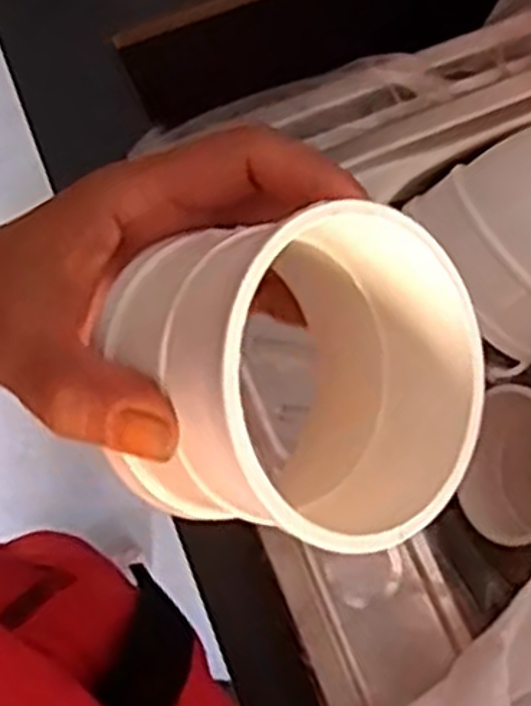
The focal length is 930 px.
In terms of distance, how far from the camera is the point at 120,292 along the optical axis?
26.2 centimetres

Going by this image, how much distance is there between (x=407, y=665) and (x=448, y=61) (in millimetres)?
344

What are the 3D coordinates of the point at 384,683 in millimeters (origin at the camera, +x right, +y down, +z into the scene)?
(59, 157, 484)

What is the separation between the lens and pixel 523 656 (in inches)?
17.21

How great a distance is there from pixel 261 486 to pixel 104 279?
8.5cm

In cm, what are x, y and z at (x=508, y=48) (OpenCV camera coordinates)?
(15.4, -19.2, 56.4)

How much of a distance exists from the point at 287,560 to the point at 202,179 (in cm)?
28.2

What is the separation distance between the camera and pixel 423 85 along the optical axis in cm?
56.9

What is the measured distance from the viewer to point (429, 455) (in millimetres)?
254

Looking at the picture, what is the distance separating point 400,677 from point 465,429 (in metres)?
0.271

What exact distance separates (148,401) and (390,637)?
0.996ft

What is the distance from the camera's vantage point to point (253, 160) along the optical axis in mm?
254

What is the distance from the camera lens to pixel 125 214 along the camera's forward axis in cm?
26.3

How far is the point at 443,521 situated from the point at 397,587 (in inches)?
2.78

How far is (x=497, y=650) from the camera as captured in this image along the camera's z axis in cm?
42.8

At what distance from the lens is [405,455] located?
0.863 feet

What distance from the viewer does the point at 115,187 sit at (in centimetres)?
26.5

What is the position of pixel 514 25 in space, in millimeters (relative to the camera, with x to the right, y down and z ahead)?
(155, -203, 552)
